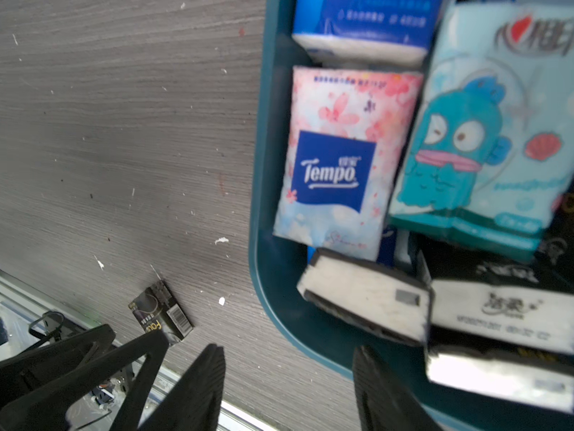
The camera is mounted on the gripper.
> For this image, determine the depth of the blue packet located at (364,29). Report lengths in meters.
About 0.085 m.
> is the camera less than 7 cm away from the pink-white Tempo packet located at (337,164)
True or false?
False.
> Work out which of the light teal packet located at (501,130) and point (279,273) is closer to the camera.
The light teal packet located at (501,130).
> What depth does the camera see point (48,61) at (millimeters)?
About 263 mm.
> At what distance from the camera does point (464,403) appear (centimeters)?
About 10.7 cm.
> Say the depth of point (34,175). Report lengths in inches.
About 13.4 in.
